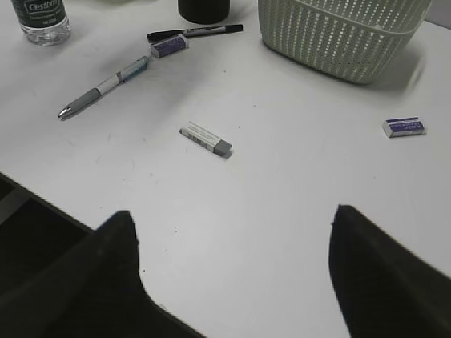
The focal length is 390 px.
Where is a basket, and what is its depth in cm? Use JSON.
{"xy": [344, 28], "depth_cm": 44.9}
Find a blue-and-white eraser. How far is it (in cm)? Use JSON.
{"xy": [408, 126], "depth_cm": 45.9}
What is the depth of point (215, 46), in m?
0.537
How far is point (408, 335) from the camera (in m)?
0.074
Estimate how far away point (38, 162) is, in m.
0.396
